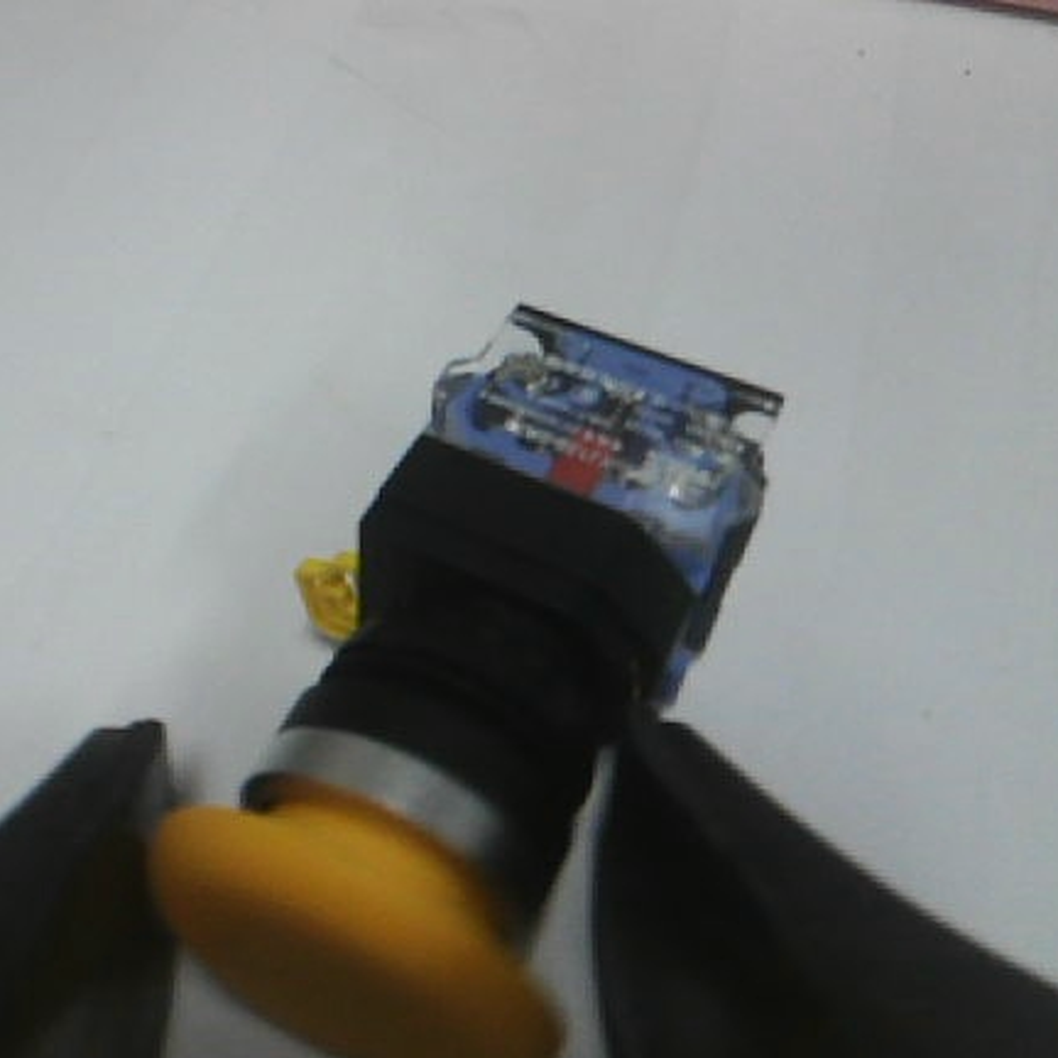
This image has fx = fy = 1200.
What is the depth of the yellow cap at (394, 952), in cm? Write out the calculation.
Physical size: about 3.8 cm
Opposite edges: (164, 821), (557, 1046)
Size in pixels = sqrt((557 - 164)^2 + (1046 - 821)^2) = 453 px
Depth = focal length * physical size / size in pixels = 1200 * 3.8 / 453 = 10.1 cm
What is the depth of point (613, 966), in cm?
11.5
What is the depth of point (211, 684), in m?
0.142
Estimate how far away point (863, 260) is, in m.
0.185
